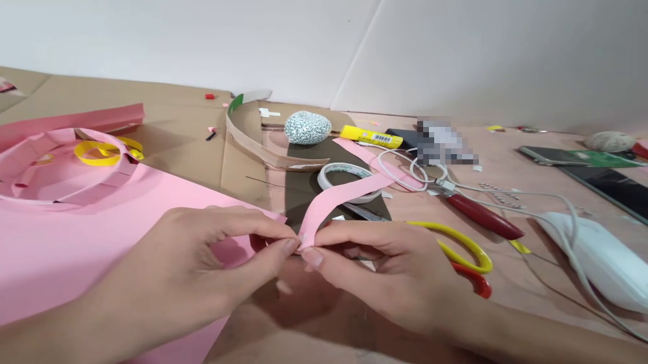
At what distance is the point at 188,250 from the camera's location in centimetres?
9.0

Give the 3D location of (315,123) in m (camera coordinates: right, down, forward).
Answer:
(-0.016, -0.120, 0.324)

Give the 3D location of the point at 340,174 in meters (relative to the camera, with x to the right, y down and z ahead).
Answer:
(0.023, -0.015, 0.337)

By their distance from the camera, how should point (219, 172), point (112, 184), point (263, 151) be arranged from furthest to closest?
1. point (263, 151)
2. point (219, 172)
3. point (112, 184)

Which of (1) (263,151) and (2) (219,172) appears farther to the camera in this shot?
(1) (263,151)

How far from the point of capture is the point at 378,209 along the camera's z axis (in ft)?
0.974

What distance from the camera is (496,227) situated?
32.6 centimetres

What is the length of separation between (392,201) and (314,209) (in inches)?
6.82

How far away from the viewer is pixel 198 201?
0.204 meters

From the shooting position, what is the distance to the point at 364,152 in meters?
0.401

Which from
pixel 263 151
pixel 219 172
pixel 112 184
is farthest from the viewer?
pixel 263 151

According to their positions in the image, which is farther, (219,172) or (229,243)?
(219,172)

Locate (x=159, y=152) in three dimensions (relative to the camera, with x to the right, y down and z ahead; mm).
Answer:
(-221, -54, 239)

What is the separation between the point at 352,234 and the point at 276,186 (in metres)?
0.155

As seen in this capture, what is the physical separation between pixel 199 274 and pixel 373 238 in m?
0.108

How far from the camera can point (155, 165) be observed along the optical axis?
22.2cm

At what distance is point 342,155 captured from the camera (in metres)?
0.384

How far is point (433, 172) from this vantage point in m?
0.415

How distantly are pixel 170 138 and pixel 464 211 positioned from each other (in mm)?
453

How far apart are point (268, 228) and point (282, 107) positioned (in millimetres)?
416

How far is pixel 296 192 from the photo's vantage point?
276 mm

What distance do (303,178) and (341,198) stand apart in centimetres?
11.7
